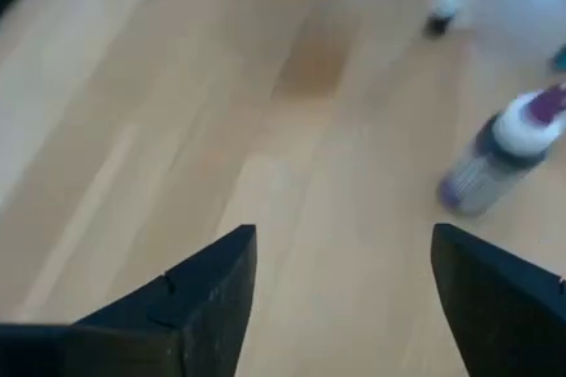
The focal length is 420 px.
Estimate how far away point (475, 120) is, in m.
0.322
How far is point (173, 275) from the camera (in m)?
0.073
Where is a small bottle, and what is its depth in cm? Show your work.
Location: (517, 135)
Edges: (487, 121), (530, 170)
Span in pixels = sqrt((530 - 487)^2 + (170 - 121)^2) = 65 px
Actual span ≈ 3.4 cm
Distance from the camera = focal length * actual span / span in pixels = 420 * 3.4 / 65 = 22.0 cm
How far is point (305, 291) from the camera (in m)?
0.257
